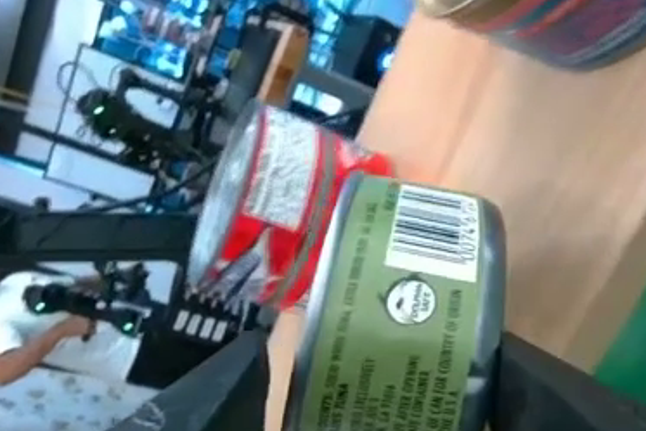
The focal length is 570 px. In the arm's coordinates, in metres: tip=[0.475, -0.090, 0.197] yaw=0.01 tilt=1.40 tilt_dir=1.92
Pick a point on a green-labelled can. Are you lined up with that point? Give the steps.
Green-labelled can: pixel (387, 373)
Where the gripper would land if lowered straight down: (387, 360)
Gap right in the picture ≈ 0.006 m
Gap up in the picture ≈ -0.008 m
Picture right, in the arm's axes = (cos(yaw), sin(yaw)) = (cos(0.01), sin(0.01)) = (1.000, 0.010)
Picture up, in the arm's axes = (-sin(yaw), cos(yaw)) = (-0.010, 1.000)
Move = gap right × picture right + gap up × picture up = 0.006 × (1.000, 0.010) + (-0.008) × (-0.010, 1.000) = (0.006, -0.008) m
Goal = tip + move = (0.475, -0.090) + (0.006, -0.008) = (0.481, -0.098) m
Distance to move = √(0.006² + (-0.008)²) = 0.010 m
Lined up (within 0.02 m)? 0.010 < 0.02, so yes
